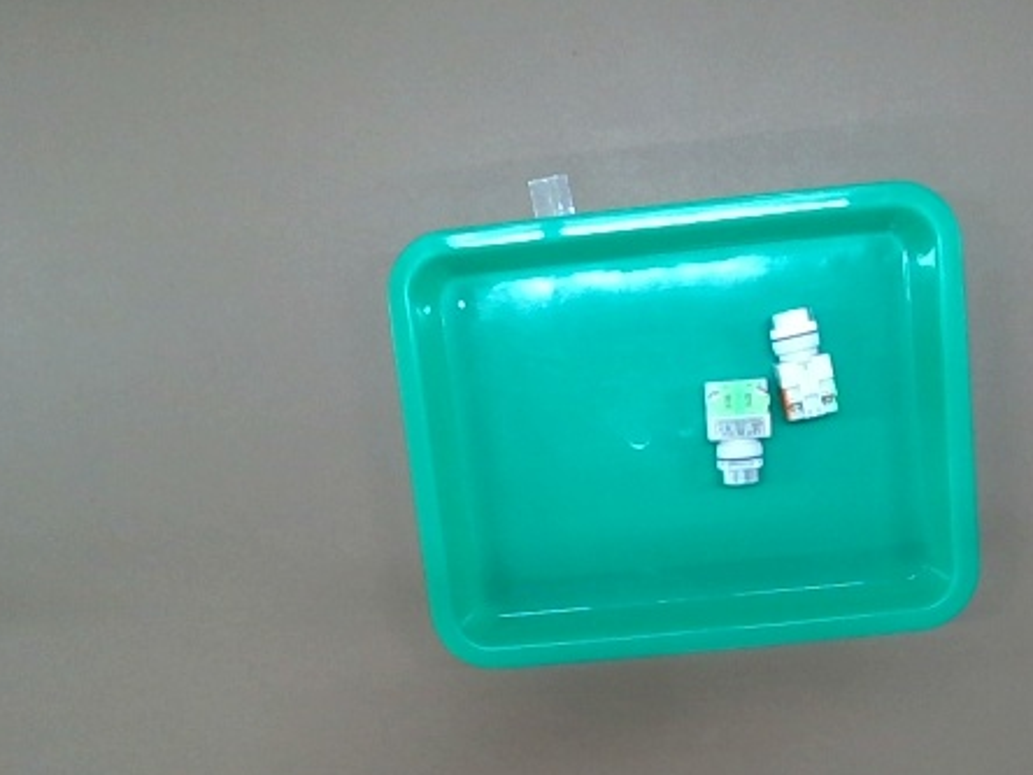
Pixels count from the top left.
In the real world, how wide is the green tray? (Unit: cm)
About 32.9 cm.
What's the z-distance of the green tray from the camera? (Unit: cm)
About 55.3 cm.
